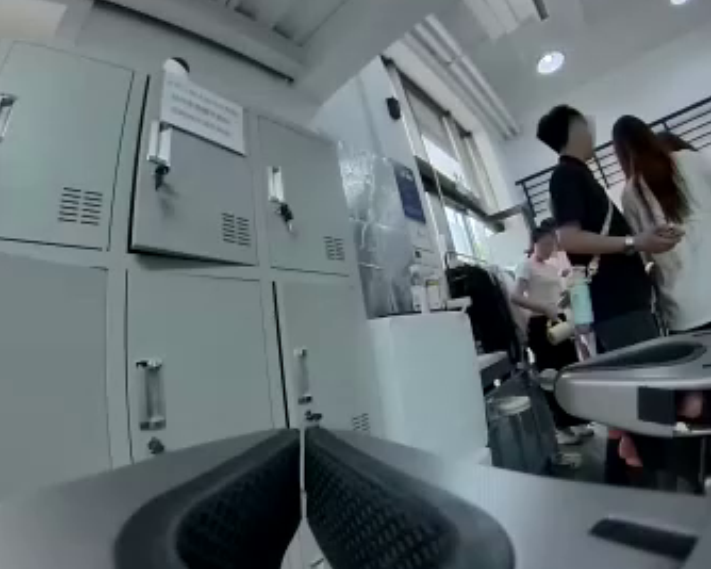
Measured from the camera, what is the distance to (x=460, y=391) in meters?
1.035

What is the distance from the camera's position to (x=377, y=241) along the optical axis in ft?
3.737

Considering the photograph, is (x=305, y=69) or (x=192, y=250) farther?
(x=305, y=69)

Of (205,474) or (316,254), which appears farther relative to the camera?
(316,254)

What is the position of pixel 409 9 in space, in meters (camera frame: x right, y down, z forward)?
(0.316, -1.340, 1.305)

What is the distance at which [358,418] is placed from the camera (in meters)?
0.746

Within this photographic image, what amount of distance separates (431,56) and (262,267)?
5.319 metres

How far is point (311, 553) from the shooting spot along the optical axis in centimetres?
53.9

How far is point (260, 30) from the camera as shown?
1.437 meters

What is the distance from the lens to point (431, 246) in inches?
95.31

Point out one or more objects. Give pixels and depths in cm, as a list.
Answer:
- lockers (133, 265): 44.9 cm

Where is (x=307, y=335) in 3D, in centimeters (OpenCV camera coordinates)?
(-10.3, 11.2, 69.3)

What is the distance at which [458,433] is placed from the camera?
38.08 inches

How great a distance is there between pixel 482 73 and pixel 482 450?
641.1 cm

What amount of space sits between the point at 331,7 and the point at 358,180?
1.196 m

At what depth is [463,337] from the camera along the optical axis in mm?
1131

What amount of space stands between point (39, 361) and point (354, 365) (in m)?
0.639

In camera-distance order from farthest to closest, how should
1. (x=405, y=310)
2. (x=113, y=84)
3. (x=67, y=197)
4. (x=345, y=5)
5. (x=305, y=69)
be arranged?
(x=305, y=69) → (x=345, y=5) → (x=405, y=310) → (x=113, y=84) → (x=67, y=197)
